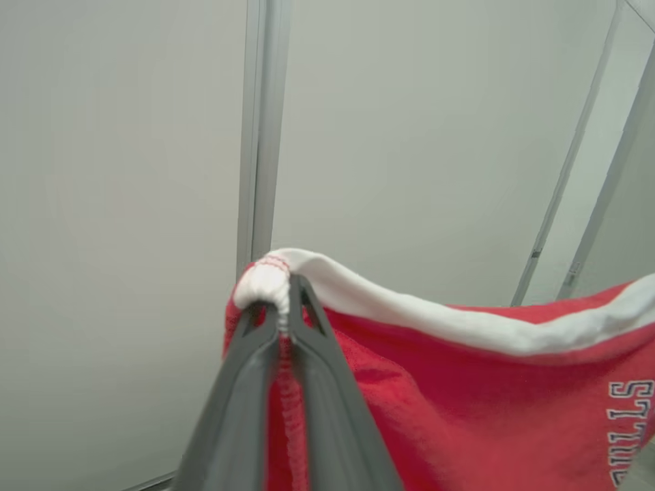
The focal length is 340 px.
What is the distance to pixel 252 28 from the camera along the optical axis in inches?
16.91

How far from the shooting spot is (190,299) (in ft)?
1.75

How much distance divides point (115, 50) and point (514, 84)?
818 mm

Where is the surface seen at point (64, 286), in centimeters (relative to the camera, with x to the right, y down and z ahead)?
(-35.3, 5.6, 41.5)

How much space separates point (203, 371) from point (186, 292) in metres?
0.17

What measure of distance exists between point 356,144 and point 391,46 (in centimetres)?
17.0

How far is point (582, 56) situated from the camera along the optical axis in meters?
0.91

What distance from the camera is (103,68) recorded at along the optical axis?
0.35 m

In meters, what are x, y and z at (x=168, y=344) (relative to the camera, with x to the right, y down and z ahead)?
(-0.261, 0.164, 0.535)

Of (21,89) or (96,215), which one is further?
(96,215)

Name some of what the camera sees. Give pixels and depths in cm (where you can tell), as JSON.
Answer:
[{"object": "waistband", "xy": [469, 320]}, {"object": "vertical metal post", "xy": [257, 137], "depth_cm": 50.0}]

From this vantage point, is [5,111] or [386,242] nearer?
[5,111]

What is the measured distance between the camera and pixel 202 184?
480 millimetres

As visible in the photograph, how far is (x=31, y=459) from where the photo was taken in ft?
1.51

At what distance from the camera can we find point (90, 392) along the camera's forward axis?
0.48 meters

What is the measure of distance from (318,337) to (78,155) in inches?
17.34

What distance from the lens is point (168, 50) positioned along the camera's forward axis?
1.260 ft

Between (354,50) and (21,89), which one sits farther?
(354,50)
